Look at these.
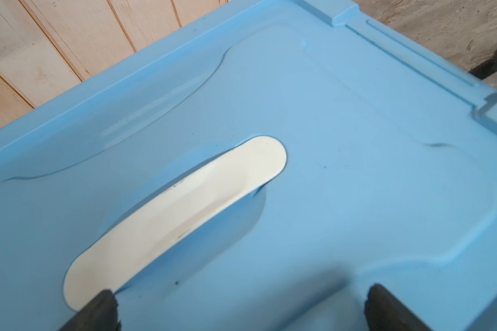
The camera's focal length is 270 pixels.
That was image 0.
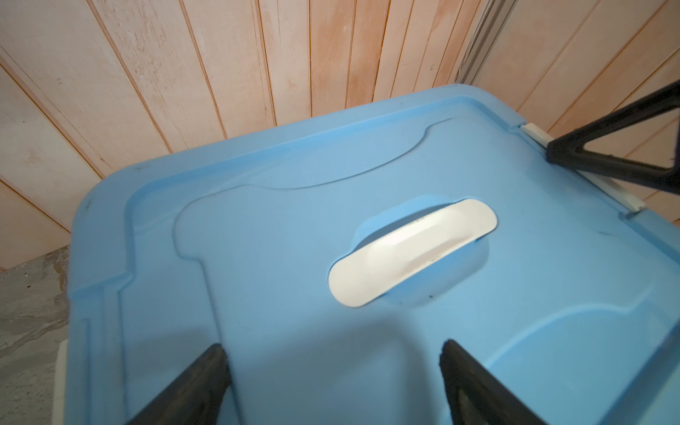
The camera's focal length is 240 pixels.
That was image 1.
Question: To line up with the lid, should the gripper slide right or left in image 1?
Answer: Left

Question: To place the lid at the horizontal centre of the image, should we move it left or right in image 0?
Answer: Left

